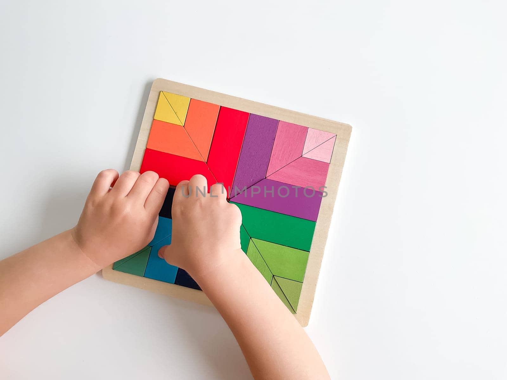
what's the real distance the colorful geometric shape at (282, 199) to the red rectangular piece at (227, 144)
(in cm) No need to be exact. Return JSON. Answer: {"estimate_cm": 7}
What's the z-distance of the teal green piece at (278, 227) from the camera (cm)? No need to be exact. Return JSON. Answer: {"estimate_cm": 43}
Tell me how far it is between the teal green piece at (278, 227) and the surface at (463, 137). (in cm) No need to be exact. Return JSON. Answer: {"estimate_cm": 19}
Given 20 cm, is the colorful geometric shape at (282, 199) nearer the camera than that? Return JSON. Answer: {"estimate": false}
